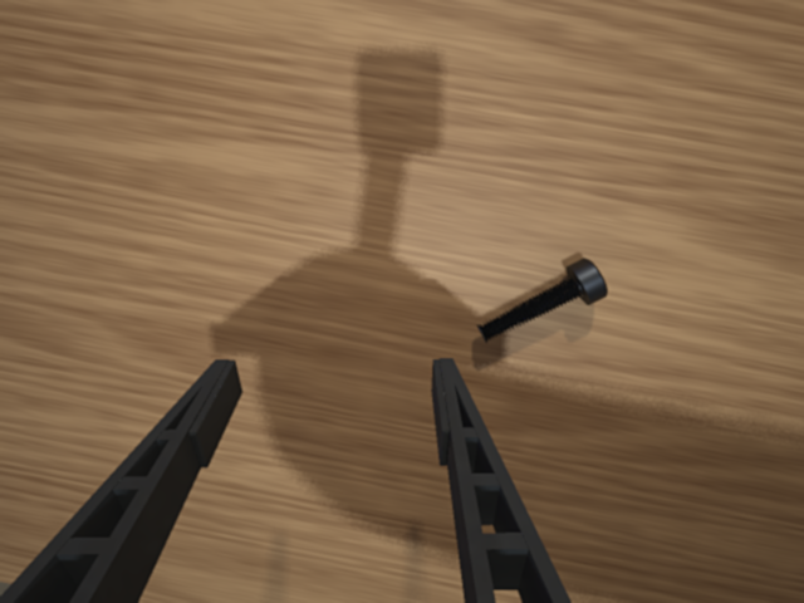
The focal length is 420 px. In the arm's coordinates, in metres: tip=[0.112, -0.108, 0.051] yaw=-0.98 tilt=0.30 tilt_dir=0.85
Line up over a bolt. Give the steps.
Bolt: pixel (577, 285)
Going straight down, the gripper lands at: (371, 310)
Error right in the picture ≈ 0.089 m
Error up in the picture ≈ 0.016 m
Picture right, in the arm's axes = (cos(yaw), sin(yaw)) = (cos(-0.98), sin(-0.98)) = (0.557, -0.830)
Picture up, in the arm's axes = (-sin(yaw), cos(yaw)) = (0.830, 0.557)
Move = error right × picture right + error up × picture up = 0.089 × (0.557, -0.830) + 0.016 × (0.830, 0.557) = (0.063, -0.065) m
New position = tip + move = (0.112, -0.108) + (0.063, -0.065) = (0.175, -0.173) m
Distance to move = √(0.063² + (-0.065)²) = 0.091 m
Lined up before the move (within 0.02 m)? 0.091 ≥ 0.02, so no
